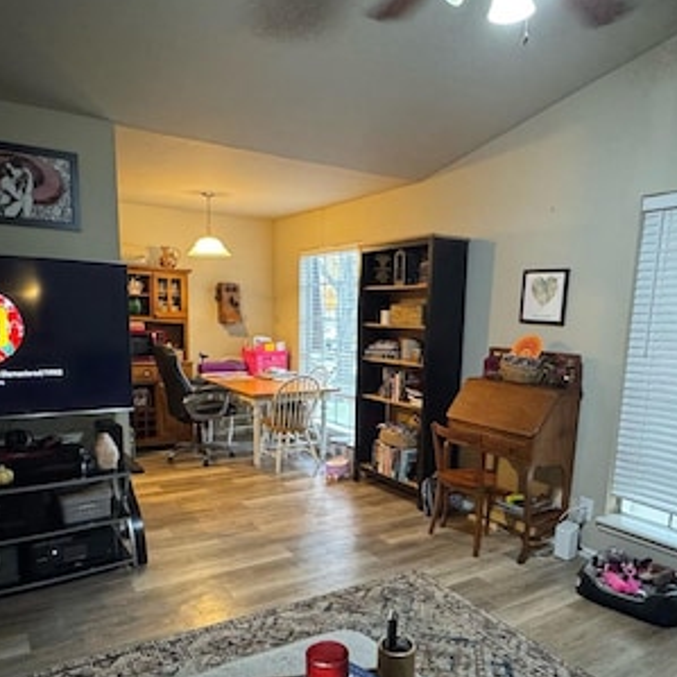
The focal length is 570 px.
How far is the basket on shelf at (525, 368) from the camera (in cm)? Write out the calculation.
Endpoints: (499, 365), (545, 372)
Physical span ≈ 26.3 cm
Apparent span = √((545 − 499)² + (372 − 365)²) = 47 px
Distance = focal length × physical span / apparent span = 570 × 26.3 / 47 = 319.0 cm
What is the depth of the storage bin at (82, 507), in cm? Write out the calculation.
Endpoints: (59, 510), (112, 500)
Physical span ≈ 26.2 cm
Apparent span = √((112 − 59)² + (510 − 500)²) = 54 px
Distance = focal length × physical span / apparent span = 570 × 26.2 / 54 = 276.6 cm
